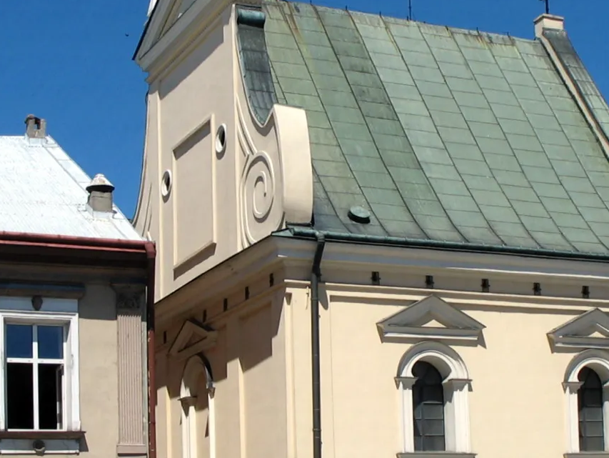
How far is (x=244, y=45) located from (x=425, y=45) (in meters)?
5.87

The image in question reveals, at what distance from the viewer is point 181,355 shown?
3575 cm

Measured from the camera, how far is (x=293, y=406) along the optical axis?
30.4 metres

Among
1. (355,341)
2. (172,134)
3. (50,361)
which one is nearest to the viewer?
(50,361)

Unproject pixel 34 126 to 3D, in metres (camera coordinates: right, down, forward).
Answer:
(-5.32, -2.01, 31.72)

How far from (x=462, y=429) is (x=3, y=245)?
1064cm

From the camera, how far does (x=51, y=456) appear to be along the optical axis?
25.6 m

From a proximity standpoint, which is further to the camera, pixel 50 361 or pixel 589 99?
pixel 589 99

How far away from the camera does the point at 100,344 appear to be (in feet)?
86.2

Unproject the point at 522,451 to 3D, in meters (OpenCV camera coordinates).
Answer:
(4.43, 4.53, 32.26)

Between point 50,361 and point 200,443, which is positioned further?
point 200,443

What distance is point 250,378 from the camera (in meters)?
32.4

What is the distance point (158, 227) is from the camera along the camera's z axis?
125 feet

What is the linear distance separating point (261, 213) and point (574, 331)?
23.1 feet

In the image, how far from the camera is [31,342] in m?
26.1

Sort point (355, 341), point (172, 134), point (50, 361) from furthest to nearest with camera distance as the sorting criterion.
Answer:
point (172, 134), point (355, 341), point (50, 361)

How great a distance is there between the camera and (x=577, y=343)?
3324 centimetres

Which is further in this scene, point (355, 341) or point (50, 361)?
point (355, 341)

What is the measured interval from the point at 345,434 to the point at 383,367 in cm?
160

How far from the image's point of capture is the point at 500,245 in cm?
3292

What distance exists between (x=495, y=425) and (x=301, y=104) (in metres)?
8.11

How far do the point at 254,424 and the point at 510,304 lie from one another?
581cm

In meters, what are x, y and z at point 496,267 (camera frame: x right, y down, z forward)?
(3.94, 0.79, 32.65)
